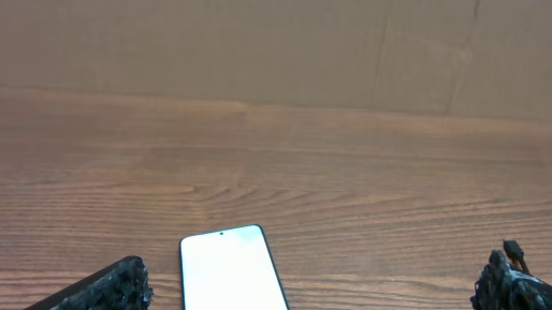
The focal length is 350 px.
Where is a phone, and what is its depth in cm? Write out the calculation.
Pixel: (236, 309)
Opposite edges: (182, 290), (280, 284)
Span in pixels = sqrt((280 - 182)^2 + (290 - 284)^2) = 98 px
Physical span: about 7.5 cm
Depth = focal length * physical span / span in pixels = 350 * 7.5 / 98 = 26.8 cm
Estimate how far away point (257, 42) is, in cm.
56.8
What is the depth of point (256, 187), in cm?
40.5
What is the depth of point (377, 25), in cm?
56.7
